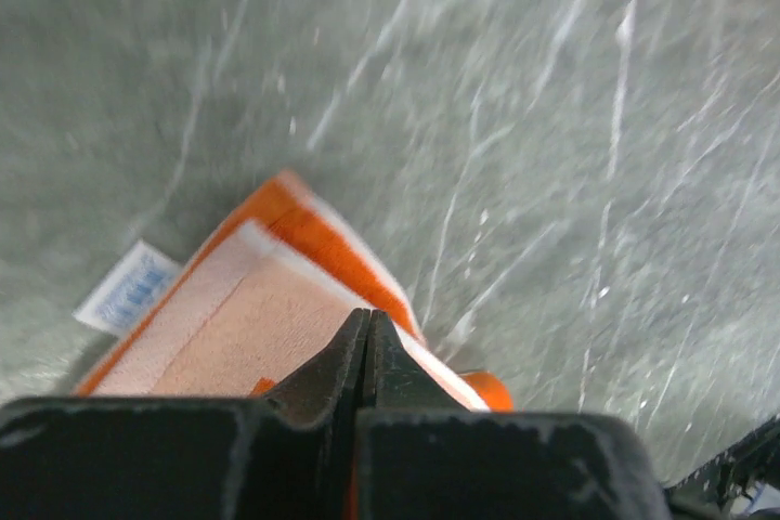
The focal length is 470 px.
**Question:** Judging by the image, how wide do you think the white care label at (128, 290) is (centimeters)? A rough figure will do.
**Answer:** 2 centimeters.

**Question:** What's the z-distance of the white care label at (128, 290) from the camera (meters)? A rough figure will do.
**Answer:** 0.17 meters.

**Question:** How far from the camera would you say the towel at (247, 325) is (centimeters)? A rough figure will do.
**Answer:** 19 centimeters.

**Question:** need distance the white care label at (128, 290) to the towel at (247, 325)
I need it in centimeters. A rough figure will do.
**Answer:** 5 centimeters.

